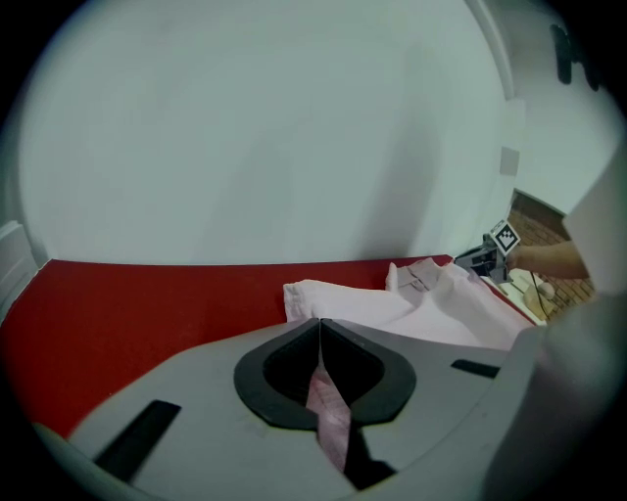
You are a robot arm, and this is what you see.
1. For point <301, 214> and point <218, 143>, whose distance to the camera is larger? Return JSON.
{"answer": "point <301, 214>"}
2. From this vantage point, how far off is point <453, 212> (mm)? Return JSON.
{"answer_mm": 419}
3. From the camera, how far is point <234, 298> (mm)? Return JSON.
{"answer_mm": 148}
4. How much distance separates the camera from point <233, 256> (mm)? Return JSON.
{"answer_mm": 194}
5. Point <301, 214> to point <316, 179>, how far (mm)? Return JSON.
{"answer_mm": 54}
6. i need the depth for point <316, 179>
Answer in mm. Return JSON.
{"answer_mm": 191}
